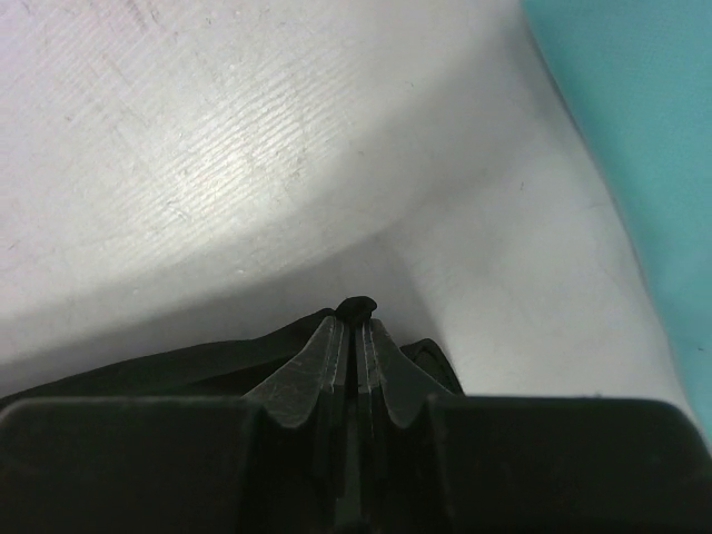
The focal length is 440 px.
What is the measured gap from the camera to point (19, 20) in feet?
0.543

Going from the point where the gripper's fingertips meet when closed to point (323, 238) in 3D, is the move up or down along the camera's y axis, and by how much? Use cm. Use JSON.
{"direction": "up", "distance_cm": 3.1}

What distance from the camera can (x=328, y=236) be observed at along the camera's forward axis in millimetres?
195

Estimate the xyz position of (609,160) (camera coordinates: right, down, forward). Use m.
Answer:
(0.100, -0.041, 0.171)

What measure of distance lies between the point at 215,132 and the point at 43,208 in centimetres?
8.6

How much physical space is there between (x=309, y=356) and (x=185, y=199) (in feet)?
0.392

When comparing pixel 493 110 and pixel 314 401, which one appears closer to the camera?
pixel 314 401

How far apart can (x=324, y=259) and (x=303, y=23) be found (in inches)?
3.76

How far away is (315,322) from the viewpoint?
0.210 metres

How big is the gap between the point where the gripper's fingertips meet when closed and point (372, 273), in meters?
0.055

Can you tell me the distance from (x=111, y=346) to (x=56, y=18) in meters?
0.144

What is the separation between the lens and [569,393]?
0.733 ft

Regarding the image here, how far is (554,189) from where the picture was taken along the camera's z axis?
0.186 metres

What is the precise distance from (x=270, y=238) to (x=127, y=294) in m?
0.076

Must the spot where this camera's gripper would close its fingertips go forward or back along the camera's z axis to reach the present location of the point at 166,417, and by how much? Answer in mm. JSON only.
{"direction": "back", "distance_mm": 118}

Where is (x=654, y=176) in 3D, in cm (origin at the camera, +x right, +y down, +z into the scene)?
(11.5, -3.4, 16.6)

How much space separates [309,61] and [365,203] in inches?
2.37

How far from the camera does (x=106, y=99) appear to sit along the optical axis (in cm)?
17.5

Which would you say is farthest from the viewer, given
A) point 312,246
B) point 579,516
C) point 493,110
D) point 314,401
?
point 312,246

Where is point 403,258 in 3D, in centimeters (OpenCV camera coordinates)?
(2.2, -0.3, 19.8)

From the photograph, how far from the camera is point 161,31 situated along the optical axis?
16.6 centimetres

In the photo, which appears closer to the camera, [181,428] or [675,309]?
[181,428]

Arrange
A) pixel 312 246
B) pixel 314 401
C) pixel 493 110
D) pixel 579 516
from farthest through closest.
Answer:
pixel 312 246 > pixel 493 110 > pixel 314 401 > pixel 579 516

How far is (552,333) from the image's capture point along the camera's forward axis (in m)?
0.211

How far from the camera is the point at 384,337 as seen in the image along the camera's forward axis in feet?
0.380

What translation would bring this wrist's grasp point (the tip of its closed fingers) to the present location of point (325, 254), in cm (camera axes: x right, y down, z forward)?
(-1.0, -2.4, 4.9)

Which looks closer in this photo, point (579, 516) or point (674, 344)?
point (579, 516)
